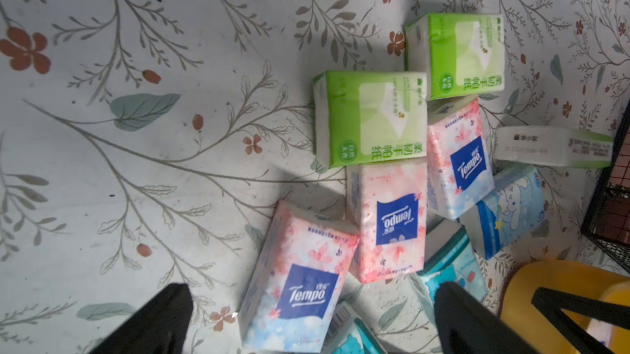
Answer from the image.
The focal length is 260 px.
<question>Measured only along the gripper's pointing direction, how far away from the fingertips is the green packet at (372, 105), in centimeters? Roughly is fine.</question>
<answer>9 cm</answer>
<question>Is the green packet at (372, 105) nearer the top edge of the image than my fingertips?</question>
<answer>yes</answer>
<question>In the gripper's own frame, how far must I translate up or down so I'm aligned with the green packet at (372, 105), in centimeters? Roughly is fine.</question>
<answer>4 cm up</answer>
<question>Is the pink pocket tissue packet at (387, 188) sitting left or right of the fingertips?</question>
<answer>right</answer>
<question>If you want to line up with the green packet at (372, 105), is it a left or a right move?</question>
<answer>right</answer>
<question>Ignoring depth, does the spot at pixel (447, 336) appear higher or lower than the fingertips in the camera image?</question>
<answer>lower</answer>
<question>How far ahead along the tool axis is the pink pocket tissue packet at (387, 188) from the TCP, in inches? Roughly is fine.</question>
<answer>3 in</answer>
